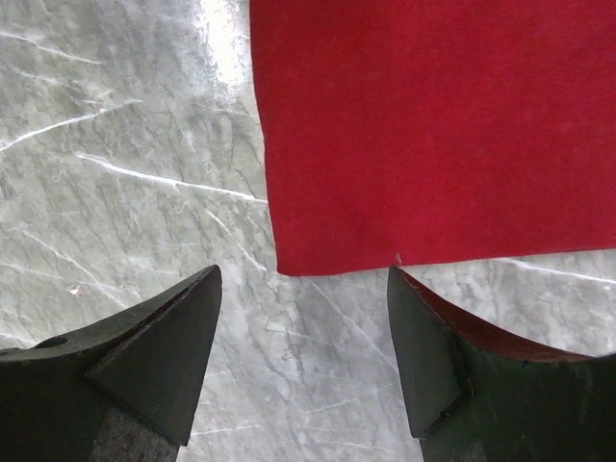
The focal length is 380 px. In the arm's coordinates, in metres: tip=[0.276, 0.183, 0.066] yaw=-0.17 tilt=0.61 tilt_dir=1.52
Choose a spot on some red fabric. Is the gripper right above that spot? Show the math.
Red fabric: pixel (439, 130)
Where the gripper would land: (315, 237)
Error right in the image: about 0.059 m
Error up in the image: about 0.055 m
Image right, in the arm's axes = (cos(yaw), sin(yaw)) = (cos(-0.17), sin(-0.17)) = (0.986, -0.169)
Image up, in the arm's axes = (-sin(yaw), cos(yaw)) = (0.169, 0.986)
Move = error right * image right + error up * image up = 0.059 * (0.986, -0.169) + 0.055 * (0.169, 0.986) = (0.067, 0.044) m
New position = tip + move = (0.276, 0.183) + (0.067, 0.044) = (0.343, 0.227) m
Length of the move = sqrt(0.067^2 + 0.044^2) = 0.080 m
Lined up (within 0.02 m)? 0.080 >= 0.02, so no
